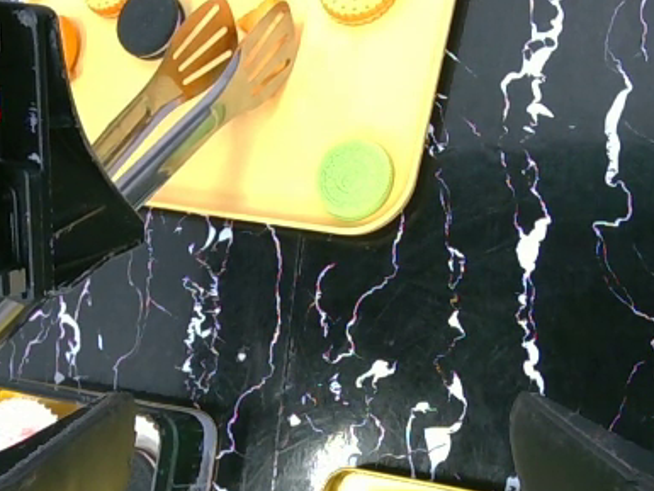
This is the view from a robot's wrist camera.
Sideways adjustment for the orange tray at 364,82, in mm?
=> right 23 mm
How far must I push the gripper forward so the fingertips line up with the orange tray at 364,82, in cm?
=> 26.3 cm
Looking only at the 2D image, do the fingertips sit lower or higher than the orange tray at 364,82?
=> lower
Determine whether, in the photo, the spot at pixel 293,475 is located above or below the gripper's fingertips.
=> below
